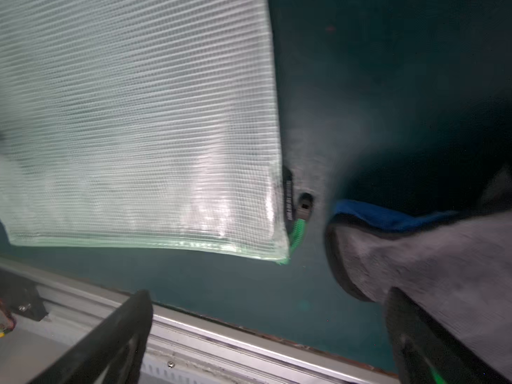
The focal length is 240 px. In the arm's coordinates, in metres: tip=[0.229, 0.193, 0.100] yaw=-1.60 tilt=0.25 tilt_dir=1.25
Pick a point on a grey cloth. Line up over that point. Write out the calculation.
Grey cloth: pixel (472, 256)
Where the gripper would land: (295, 193)
Gap right in the picture ≈ 0.102 m
Gap up in the picture ≈ -0.008 m
Picture right, in the arm's axes = (cos(yaw), sin(yaw)) = (cos(-1.60), sin(-1.60)) = (-0.029, -1.000)
Picture up, in the arm's axes = (-sin(yaw), cos(yaw)) = (1.000, -0.029)
Move = gap right × picture right + gap up × picture up = 0.102 × (-0.029, -1.000) + (-0.008) × (1.000, -0.029) = (-0.011, -0.102) m
Target = tip + move = (0.229, 0.193) + (-0.011, -0.102) = (0.218, 0.091) m
Distance to move = √((-0.011)² + (-0.102)²) = 0.103 m
Lined up before the move (within 0.02 m)? 0.103 ≥ 0.02, so no
